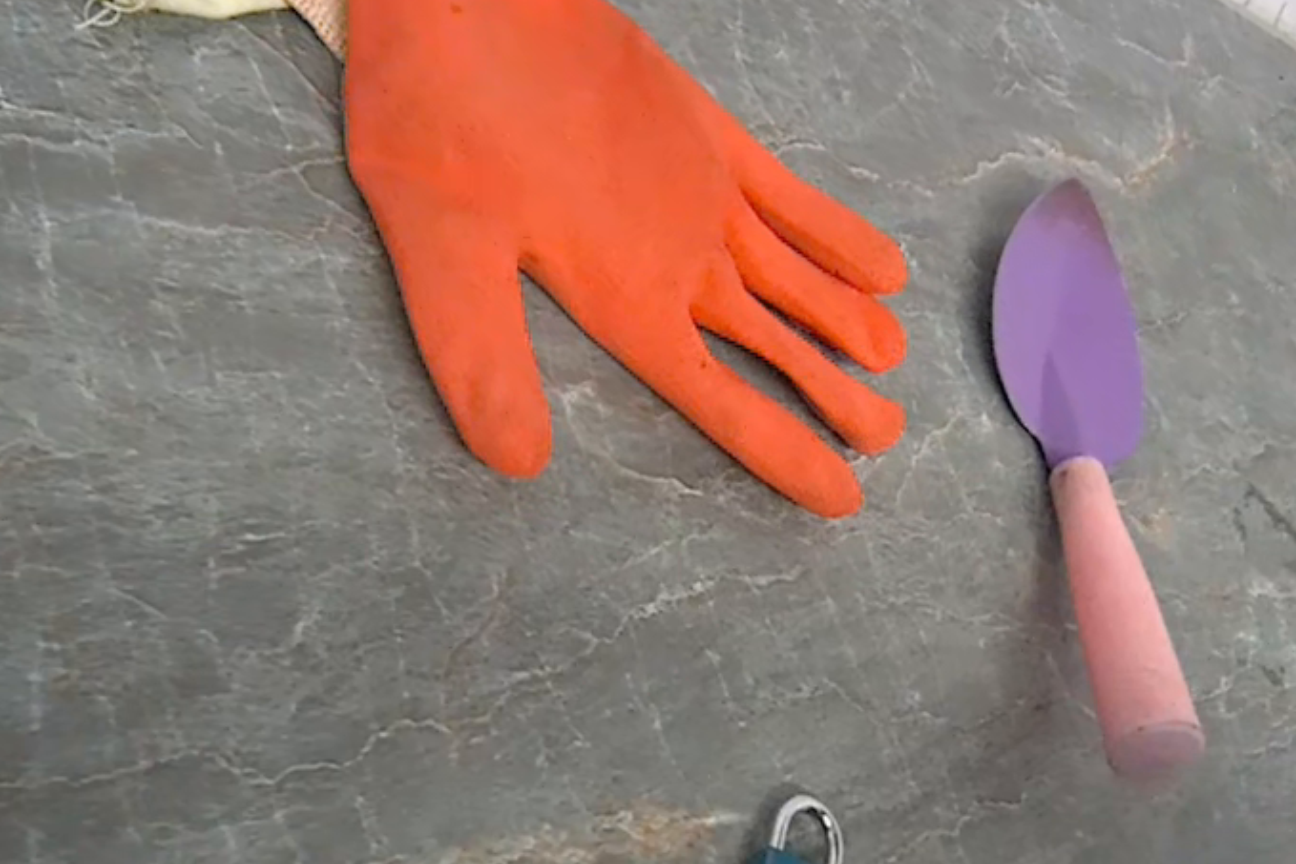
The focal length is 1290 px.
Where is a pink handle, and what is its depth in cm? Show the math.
Position in the image: (1125, 632)
Edges: (1064, 464), (1165, 775)
Size in the image = sqrt((1165 - 1064)**2 + (775 - 464)**2) = 327 px
Real size ~ 10.0 cm
Distance from the camera = focal length * real size / size in the image = 1290 * 10.0 / 327 = 39.4 cm
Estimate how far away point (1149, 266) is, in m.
0.507
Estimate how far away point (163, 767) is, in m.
0.230
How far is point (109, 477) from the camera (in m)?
0.243
